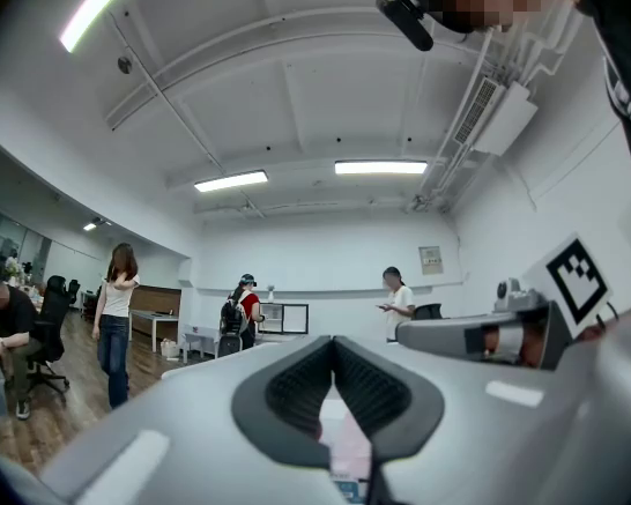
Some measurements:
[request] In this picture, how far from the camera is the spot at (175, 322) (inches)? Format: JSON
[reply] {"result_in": 129.5}
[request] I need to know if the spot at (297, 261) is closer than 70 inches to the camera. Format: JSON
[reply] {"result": false}
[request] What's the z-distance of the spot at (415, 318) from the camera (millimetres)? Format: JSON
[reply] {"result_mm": 1317}
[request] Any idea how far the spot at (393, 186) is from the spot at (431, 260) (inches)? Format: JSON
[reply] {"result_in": 60.4}
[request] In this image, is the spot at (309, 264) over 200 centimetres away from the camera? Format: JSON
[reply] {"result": true}
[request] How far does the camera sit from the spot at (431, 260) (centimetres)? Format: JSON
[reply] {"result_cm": 279.4}
